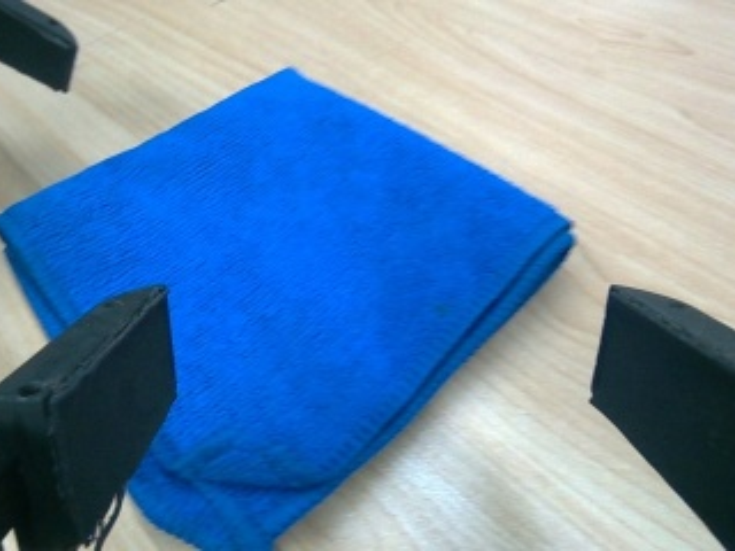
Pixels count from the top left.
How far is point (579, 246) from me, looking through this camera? 0.187 m
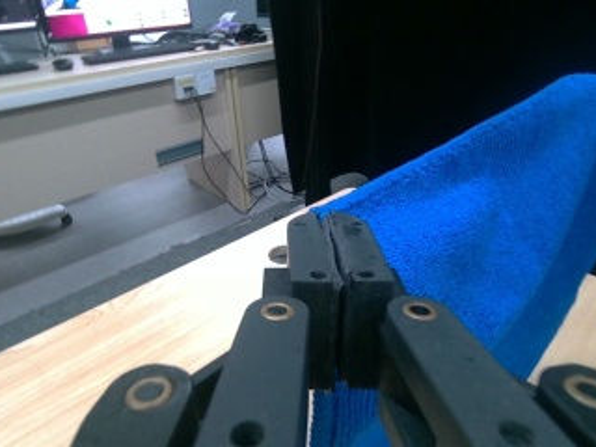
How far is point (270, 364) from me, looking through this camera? 0.059 m
